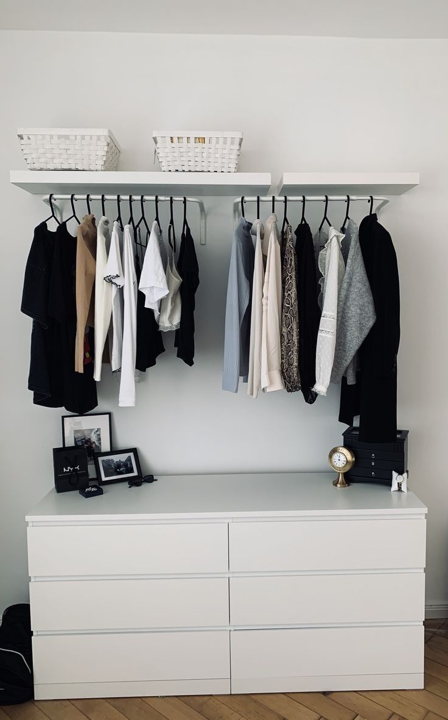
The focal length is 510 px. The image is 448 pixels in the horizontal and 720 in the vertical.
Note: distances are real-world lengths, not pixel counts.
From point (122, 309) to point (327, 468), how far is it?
1.30 meters

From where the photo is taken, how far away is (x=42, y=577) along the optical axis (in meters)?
2.07

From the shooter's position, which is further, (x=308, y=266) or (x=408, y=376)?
(x=408, y=376)

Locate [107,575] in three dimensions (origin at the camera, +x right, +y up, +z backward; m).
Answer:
(-0.48, -0.89, -2.08)

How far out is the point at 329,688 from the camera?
6.93 feet

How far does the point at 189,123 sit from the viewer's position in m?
2.42

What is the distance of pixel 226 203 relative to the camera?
8.02ft

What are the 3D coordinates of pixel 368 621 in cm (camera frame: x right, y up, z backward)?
(60, -108, -209)

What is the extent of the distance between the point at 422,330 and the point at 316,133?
110 centimetres

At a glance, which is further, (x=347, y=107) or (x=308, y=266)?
(x=347, y=107)

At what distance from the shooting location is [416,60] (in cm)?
243

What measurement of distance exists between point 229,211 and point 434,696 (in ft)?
7.54

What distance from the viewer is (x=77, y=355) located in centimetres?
204

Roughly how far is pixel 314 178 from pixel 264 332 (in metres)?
0.67

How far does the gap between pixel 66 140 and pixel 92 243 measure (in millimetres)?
411

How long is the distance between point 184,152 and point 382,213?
104 centimetres

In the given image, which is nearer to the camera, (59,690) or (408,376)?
(59,690)

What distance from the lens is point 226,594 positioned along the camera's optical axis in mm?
2080

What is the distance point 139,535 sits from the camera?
6.77ft

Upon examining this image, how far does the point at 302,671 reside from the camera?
2.10 m

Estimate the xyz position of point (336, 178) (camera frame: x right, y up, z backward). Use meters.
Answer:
(0.46, 0.74, -2.06)
